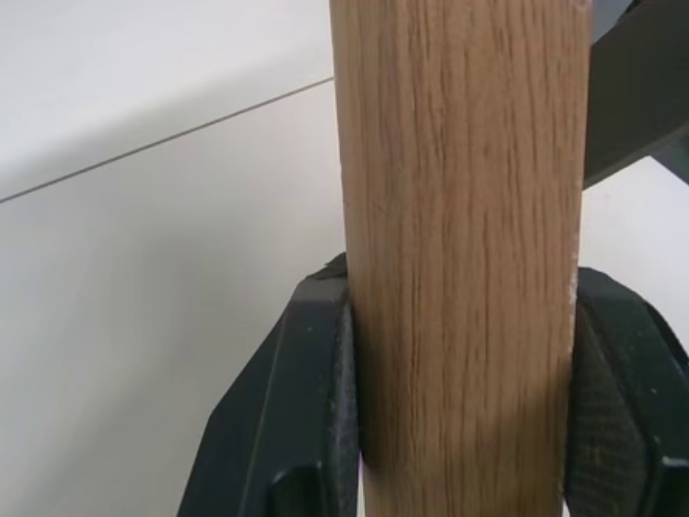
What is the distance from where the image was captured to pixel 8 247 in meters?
0.219

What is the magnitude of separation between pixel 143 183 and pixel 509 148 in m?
0.221

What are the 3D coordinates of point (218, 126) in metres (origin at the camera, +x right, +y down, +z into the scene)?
(-0.063, -0.066, 0.311)

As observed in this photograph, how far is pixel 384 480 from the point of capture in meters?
0.085

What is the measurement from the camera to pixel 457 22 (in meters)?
0.068

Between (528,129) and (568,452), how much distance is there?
0.043 m

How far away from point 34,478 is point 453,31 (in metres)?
0.169

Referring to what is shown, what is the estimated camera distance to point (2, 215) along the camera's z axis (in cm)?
22.7

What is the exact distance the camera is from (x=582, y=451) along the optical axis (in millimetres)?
75

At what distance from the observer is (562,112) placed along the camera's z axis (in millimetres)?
69

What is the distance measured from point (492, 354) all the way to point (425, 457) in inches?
0.66

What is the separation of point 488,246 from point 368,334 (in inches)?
0.77

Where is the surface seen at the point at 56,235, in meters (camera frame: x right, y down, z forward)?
(-0.104, -0.009, 0.231)

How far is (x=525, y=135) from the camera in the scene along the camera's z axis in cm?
7.0

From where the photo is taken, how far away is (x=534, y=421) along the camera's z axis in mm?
77

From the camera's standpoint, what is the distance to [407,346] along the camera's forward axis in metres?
0.076

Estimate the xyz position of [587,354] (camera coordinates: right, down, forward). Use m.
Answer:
(0.030, 0.012, 0.074)
